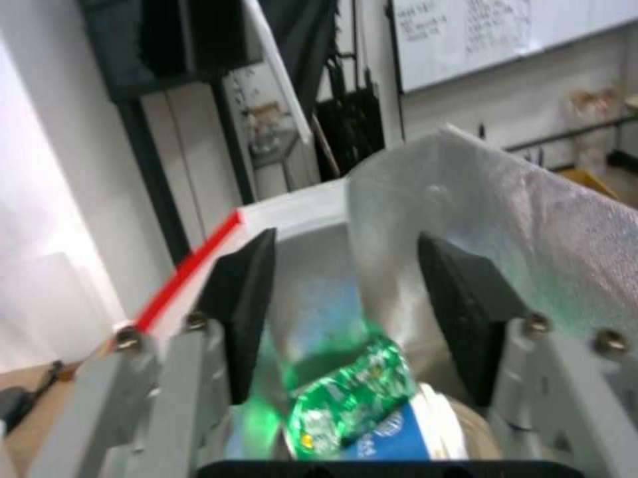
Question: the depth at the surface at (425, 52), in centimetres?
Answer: 213.3 centimetres.

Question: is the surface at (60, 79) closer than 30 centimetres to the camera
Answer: No.

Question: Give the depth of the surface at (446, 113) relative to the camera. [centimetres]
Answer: 253.9 centimetres.

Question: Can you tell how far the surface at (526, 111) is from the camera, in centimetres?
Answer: 251.5 centimetres.

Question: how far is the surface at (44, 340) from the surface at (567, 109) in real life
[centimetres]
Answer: 326.5 centimetres.

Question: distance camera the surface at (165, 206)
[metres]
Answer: 0.805 metres.

